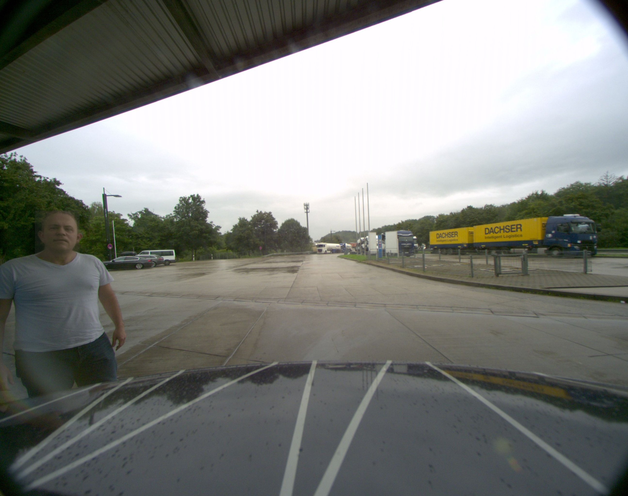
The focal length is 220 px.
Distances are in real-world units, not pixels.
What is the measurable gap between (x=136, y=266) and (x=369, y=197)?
27392 millimetres

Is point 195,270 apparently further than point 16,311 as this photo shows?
Yes

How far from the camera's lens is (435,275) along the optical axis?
35.2 ft

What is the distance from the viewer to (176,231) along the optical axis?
133ft

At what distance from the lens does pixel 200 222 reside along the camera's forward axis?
139ft

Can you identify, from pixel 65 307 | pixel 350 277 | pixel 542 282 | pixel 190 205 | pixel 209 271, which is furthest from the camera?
pixel 190 205

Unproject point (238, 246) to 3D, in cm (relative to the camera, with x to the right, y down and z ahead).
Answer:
(-1939, -108, 5538)

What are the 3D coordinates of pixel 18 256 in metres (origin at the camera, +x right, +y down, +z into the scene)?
(-1.81, 0.03, 1.35)

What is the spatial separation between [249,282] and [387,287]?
21.9 feet

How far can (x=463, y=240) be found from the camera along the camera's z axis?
31.1 m

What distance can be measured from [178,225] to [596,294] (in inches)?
1865

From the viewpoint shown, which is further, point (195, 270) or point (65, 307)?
point (195, 270)

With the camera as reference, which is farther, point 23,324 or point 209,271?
point 209,271

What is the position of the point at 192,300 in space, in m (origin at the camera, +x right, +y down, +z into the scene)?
(-4.24, 1.73, 7.59)

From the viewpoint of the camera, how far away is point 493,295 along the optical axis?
711 centimetres

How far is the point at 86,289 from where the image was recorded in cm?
151

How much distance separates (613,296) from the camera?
582 cm

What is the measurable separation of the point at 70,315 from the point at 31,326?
173mm

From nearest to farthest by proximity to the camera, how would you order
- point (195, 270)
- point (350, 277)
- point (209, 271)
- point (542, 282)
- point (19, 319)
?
point (19, 319)
point (542, 282)
point (350, 277)
point (209, 271)
point (195, 270)

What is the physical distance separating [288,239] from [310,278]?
52050 mm

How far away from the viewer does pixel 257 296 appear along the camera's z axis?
7.77 m

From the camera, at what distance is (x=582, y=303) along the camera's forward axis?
564cm

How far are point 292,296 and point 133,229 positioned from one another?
43590mm
